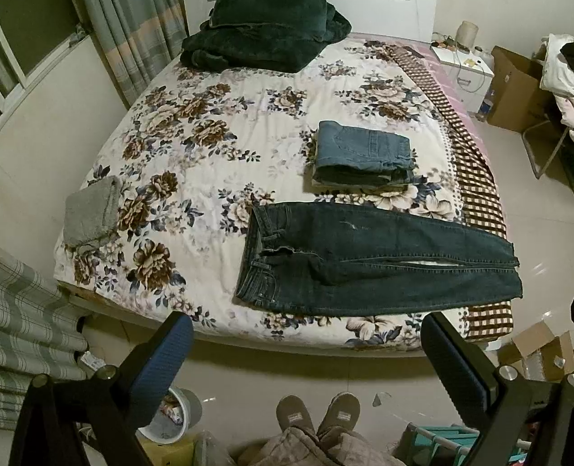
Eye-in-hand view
Looking at the point at (181, 137) and the point at (407, 3), the one further back is the point at (407, 3).
From where the picture was taken, the point at (105, 338) is about 1147 millimeters away.
Comparing how far the point at (143, 86) and the point at (185, 167) are from the camera, the nearer is the point at (185, 167).
From the look of it, the point at (128, 333) is 1156 millimeters from the camera.
The depth of the point at (228, 98) is 1167 millimeters.
